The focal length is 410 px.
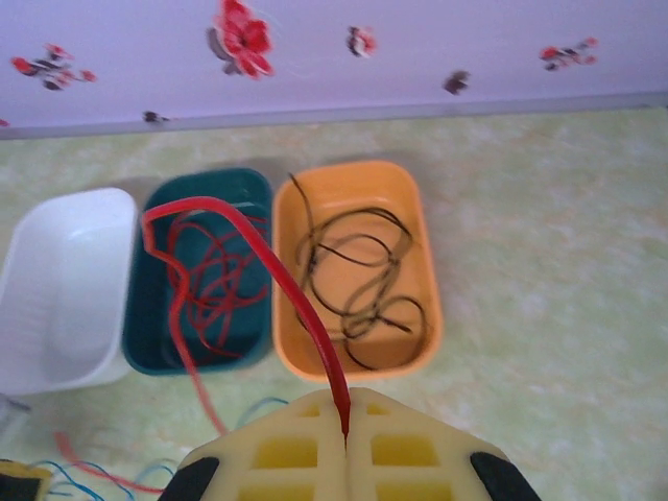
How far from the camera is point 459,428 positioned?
1.321 ft

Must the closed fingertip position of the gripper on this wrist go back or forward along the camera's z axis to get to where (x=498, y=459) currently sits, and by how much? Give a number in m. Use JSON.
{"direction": "back", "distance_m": 0.031}

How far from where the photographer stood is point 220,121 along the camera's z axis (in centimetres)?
64.1

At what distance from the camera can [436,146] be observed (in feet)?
1.806

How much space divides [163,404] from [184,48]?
1.500 feet

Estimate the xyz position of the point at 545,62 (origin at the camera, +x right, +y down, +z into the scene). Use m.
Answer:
(0.272, -0.247, 0.525)

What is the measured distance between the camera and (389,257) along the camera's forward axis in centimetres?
48.6

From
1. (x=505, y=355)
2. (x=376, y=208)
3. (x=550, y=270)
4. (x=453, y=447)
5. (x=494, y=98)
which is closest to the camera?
(x=453, y=447)

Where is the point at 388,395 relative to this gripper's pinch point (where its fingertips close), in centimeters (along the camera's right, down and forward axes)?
(5.3, 11.5, 33.3)

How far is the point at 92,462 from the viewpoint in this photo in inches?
17.27

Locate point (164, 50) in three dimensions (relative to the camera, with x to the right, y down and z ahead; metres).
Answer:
(-0.237, -0.275, 0.552)

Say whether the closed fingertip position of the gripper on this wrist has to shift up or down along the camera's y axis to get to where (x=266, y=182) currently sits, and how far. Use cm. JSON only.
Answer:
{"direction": "up", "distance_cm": 11.9}

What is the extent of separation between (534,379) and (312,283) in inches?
10.22

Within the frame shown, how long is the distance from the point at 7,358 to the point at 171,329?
18.1 centimetres

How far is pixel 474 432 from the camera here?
0.399 m

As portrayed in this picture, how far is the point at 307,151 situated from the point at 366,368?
31.2 cm

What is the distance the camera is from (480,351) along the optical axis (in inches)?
16.96

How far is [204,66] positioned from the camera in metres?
0.571

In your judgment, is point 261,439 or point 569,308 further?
point 569,308

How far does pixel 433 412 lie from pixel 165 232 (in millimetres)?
388

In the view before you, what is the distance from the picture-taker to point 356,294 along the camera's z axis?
1.550ft

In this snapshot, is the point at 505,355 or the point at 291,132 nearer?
the point at 505,355

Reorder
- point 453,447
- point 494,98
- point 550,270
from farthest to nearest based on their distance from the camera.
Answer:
point 494,98 > point 550,270 > point 453,447

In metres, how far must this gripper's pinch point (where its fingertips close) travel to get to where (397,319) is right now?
0.368

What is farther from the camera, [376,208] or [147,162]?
[147,162]

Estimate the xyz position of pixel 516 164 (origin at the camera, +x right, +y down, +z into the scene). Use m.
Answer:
(0.231, -0.112, 0.520)

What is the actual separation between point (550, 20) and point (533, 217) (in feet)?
0.766
